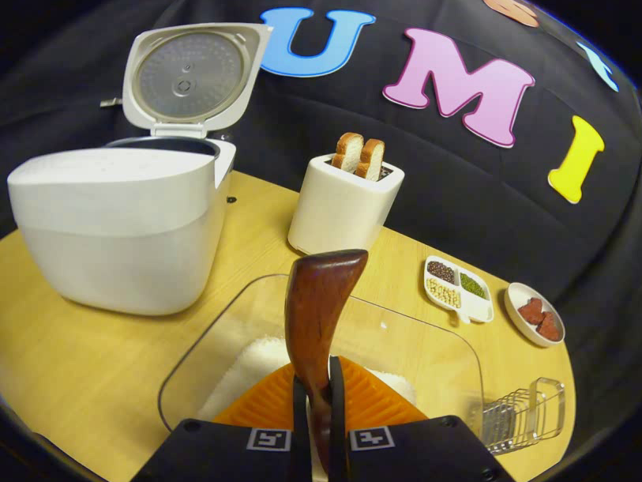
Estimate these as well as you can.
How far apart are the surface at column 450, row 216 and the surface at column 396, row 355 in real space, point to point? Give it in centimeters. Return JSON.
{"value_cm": 49.2}
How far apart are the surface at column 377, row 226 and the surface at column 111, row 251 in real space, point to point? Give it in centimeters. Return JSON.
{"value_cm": 35.3}
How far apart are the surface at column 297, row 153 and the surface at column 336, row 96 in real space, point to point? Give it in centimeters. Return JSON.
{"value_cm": 21.3}
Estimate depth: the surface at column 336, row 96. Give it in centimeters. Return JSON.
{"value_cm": 55.4}
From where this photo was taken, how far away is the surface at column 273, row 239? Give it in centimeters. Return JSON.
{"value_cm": 43.9}
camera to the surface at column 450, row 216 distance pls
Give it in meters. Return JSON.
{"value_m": 0.620}
